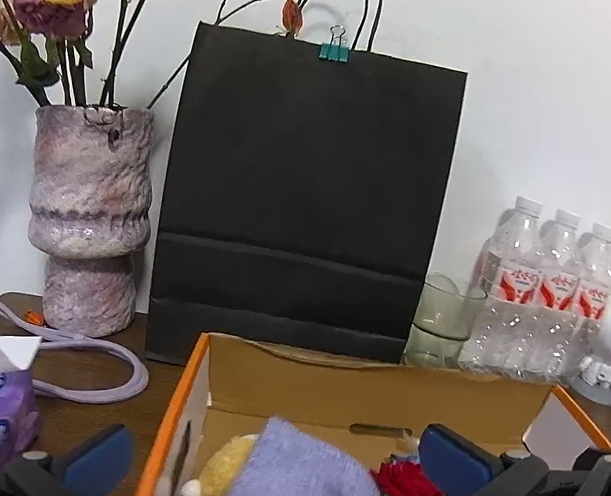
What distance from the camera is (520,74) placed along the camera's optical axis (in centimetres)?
48.9

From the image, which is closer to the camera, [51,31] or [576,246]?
[51,31]

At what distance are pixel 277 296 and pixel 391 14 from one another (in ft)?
1.15

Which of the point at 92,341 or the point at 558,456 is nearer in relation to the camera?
the point at 558,456

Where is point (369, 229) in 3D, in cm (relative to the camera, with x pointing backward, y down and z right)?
(-41.4, -1.8, 5.9)

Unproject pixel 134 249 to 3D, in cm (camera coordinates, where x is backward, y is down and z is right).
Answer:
(-43.8, -0.2, -17.3)

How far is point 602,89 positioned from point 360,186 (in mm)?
400

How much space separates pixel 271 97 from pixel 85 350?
0.31m

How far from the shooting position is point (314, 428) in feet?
1.21

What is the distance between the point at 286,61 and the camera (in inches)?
15.44

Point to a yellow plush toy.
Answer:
[222,469]

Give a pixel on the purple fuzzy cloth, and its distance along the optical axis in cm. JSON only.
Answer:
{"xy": [305, 491], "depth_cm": 19.9}

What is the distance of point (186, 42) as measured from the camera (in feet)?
1.56

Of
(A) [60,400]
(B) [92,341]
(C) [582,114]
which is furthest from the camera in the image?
(C) [582,114]

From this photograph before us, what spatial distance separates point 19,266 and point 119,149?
27.5 cm

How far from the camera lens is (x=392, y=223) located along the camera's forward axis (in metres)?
0.41

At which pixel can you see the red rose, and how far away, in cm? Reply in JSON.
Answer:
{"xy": [406, 487], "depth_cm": 23.8}

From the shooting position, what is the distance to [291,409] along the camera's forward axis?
14.45 inches

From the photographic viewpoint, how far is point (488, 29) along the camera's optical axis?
47.6cm

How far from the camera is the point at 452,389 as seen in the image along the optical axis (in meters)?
0.37
